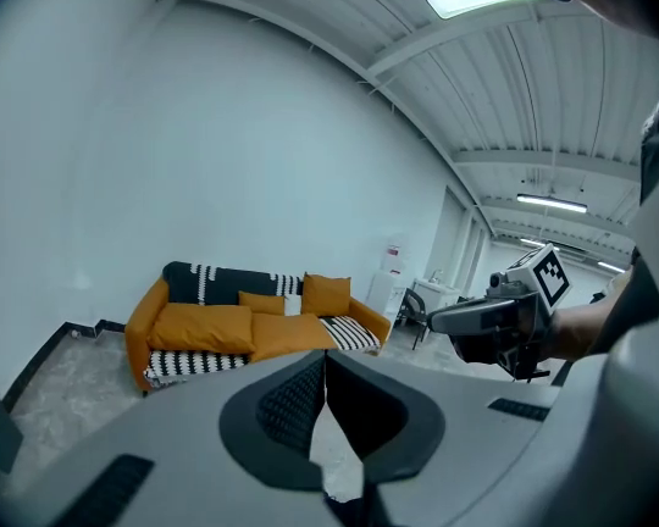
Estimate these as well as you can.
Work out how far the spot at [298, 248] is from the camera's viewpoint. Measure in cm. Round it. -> 157 cm.
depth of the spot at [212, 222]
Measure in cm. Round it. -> 115 cm.
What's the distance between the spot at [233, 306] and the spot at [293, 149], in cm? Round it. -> 126 cm.
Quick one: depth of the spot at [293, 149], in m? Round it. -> 1.32 m.
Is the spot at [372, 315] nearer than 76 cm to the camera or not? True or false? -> False.
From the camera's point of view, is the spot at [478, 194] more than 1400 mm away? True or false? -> True.
